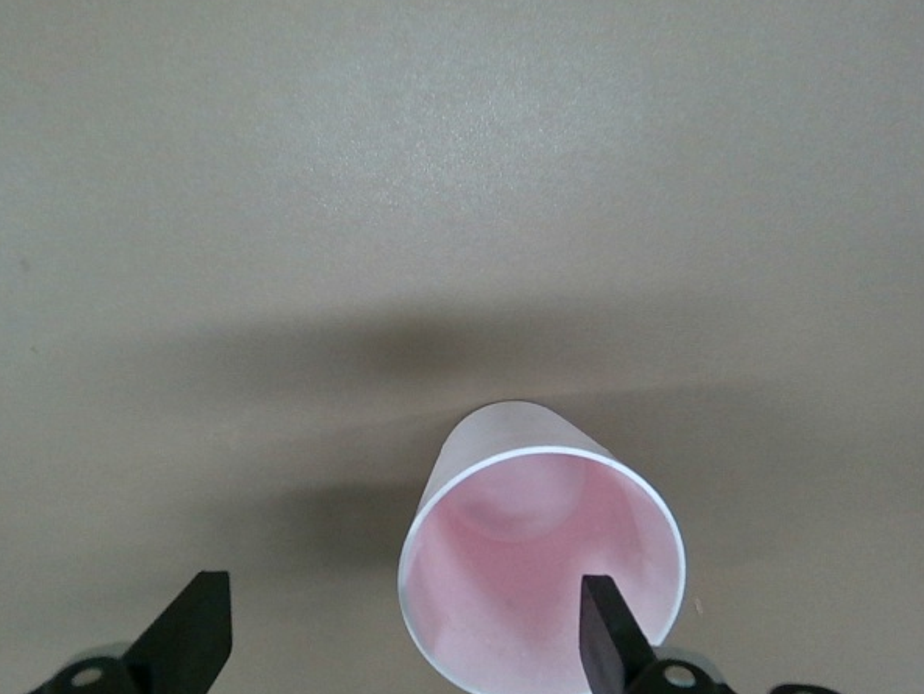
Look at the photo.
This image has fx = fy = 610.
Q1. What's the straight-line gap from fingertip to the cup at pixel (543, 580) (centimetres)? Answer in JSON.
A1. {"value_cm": 6.6}

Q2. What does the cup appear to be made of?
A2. Paper or plastic

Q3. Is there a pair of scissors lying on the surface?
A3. No, there are no scissors on the surface.

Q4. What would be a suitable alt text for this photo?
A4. A cup with a pink interior on a plain greyish-beige surface, with two black gripper fingers at the bottom edge.

